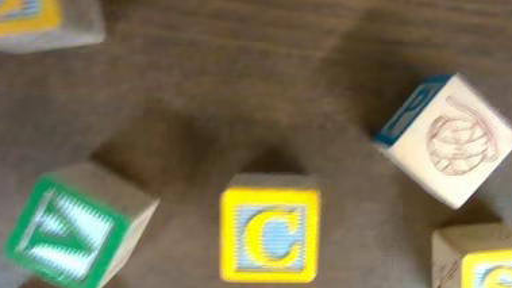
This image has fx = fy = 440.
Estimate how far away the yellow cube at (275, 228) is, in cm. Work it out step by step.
Actual span ≈ 3.0 cm
Edges: (222, 228), (318, 228)
Apparent span = 318 − 222 = 96 px
Distance = focal length × actual span / apparent span = 440 × 3.0 / 96 = 13.8 cm
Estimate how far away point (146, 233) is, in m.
0.165
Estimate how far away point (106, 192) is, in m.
0.144
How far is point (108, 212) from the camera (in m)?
0.135
